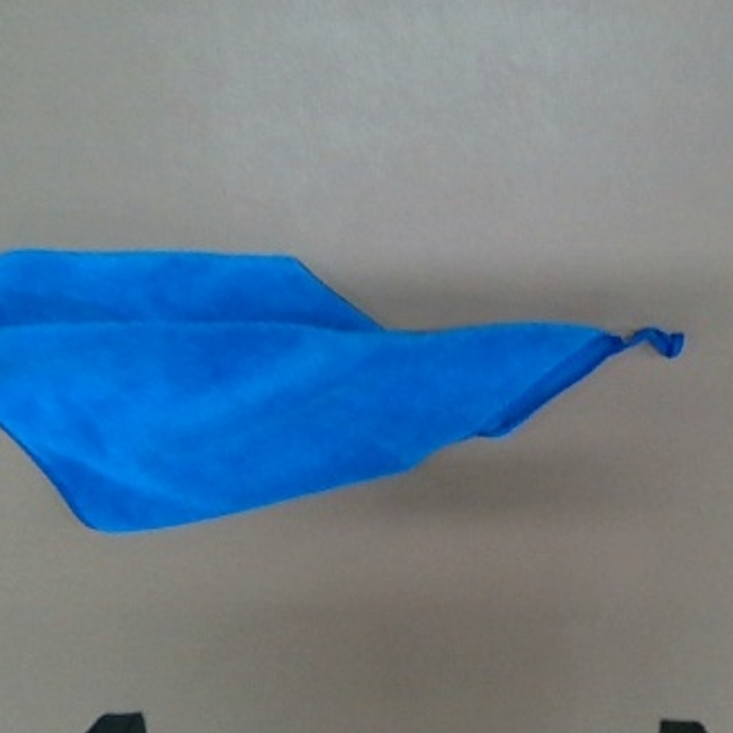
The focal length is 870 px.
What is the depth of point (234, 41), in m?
0.42
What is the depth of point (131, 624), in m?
0.50
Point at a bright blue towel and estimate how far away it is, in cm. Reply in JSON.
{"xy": [184, 386], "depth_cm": 45.8}
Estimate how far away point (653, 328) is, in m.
0.46
